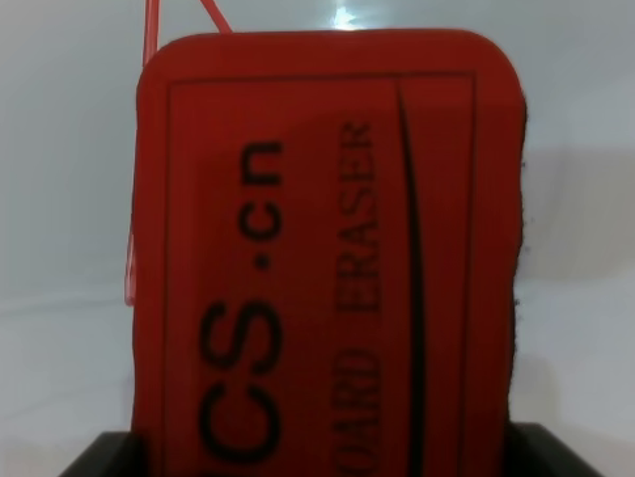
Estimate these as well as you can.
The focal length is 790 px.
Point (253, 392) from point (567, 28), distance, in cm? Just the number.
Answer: 12.3
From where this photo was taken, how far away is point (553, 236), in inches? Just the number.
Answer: 7.5
